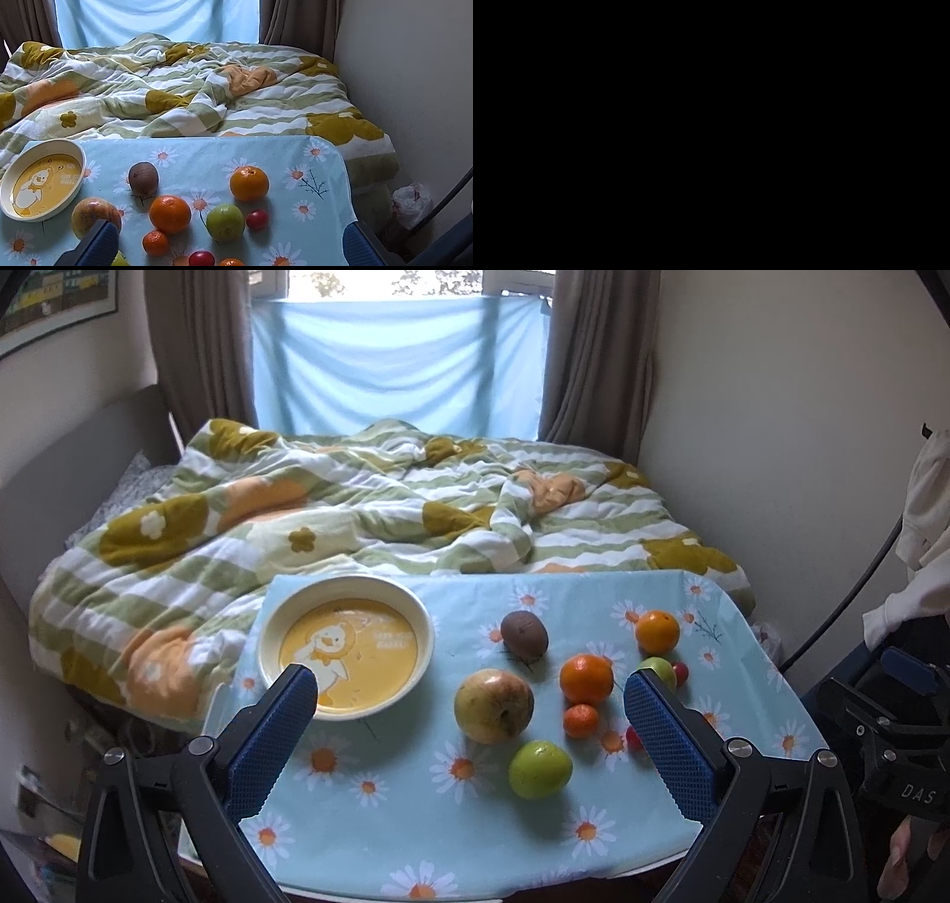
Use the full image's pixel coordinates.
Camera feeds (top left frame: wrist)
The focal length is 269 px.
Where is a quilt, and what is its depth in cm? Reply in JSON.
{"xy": [158, 99], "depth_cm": 89.0}
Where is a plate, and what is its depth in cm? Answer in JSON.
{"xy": [41, 180], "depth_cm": 42.4}
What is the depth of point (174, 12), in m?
1.47
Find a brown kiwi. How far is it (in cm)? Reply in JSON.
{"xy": [143, 178], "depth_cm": 40.6}
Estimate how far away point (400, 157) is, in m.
0.85
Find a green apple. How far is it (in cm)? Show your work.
Pixel: (225, 222)
Edge pixels: (207, 229), (243, 217)
Size in pixels = √((243 - 207)² + (229 - 217)²) = 38 px
Actual size ≈ 5.0 cm
Depth = focal length × actual size / size in pixels = 269 × 5.0 / 38 = 35.4 cm
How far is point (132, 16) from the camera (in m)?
1.45
